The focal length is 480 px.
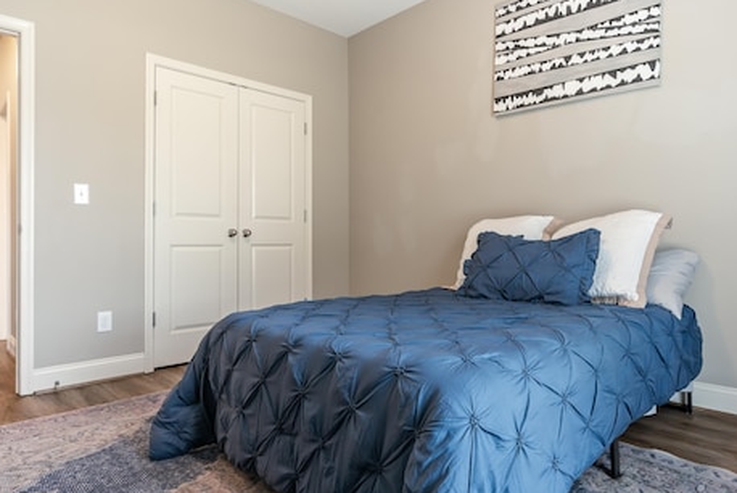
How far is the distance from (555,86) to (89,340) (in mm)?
3268

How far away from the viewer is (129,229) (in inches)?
126

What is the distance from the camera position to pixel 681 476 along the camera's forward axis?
166cm

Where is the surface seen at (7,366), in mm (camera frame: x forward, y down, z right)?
(3445, 841, -2516)

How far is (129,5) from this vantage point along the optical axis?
323 cm

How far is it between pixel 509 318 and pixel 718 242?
1344 millimetres

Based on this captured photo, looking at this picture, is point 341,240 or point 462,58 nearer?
point 462,58

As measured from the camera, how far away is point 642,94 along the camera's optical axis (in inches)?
102

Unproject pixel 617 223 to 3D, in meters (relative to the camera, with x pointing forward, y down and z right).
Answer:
(2.33, -0.11, 1.23)

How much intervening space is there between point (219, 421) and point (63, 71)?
240cm

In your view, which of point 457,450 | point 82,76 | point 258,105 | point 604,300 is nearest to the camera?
point 457,450

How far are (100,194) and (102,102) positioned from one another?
573 mm

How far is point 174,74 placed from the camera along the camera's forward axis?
11.2 ft

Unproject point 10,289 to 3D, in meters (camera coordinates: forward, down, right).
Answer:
(4.16, 0.36, -3.00)

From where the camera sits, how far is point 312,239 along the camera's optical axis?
167 inches

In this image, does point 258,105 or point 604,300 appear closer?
point 604,300

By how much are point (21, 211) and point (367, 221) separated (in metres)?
2.43

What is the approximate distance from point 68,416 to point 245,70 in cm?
265

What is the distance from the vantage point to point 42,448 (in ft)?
6.57

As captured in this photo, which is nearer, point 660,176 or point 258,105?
point 660,176

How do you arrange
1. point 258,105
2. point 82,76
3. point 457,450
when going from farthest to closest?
point 258,105, point 82,76, point 457,450

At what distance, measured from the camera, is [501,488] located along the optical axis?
1062 mm

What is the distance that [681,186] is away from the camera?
2.45 metres
